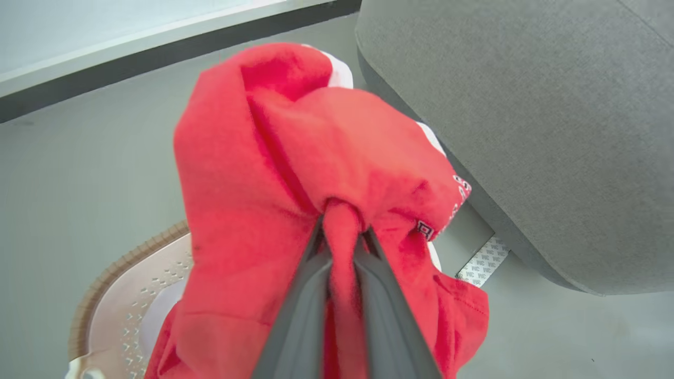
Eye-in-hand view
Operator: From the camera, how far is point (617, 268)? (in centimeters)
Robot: Point (617, 268) is at a depth of 27.2 cm.
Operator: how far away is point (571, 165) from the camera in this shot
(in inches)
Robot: Point (571, 165) lies at roughly 10.2 in from the camera.
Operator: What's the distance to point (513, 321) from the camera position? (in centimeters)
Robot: The z-distance from the camera to point (513, 321) is 40.7 cm.
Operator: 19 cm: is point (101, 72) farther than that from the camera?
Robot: Yes
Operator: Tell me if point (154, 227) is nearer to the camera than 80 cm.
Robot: Yes
